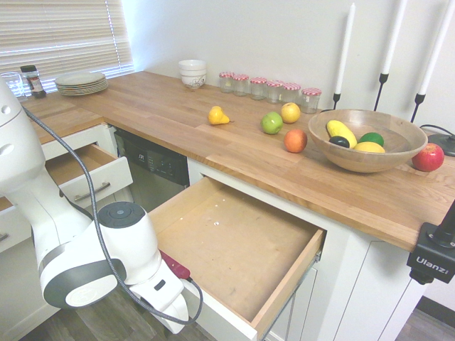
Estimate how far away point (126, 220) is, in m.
0.422
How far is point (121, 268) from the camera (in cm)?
42.8
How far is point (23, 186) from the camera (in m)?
0.310
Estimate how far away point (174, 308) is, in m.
0.493
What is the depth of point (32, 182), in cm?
32.3
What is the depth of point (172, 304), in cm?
49.4
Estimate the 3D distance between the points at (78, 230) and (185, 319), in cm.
25.2
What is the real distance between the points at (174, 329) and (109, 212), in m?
0.250
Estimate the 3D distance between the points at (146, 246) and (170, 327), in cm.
16.4
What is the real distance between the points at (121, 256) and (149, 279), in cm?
8.5
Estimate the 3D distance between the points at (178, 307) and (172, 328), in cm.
3.7
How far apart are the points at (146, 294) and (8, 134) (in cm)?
33.1
